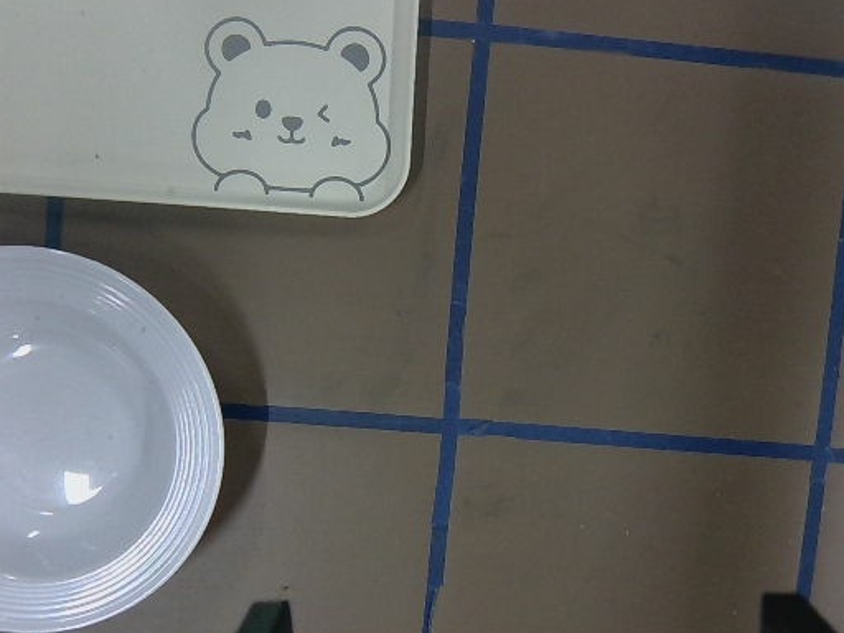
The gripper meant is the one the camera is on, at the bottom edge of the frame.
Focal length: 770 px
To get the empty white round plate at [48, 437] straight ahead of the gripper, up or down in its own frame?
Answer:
down
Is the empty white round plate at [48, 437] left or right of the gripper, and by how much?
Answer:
left by 26 centimetres
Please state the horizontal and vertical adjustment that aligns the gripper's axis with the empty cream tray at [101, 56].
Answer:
left by 23 centimetres, up by 19 centimetres
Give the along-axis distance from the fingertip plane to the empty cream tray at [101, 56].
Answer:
31 centimetres
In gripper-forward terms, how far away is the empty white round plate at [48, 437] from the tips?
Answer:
30 centimetres
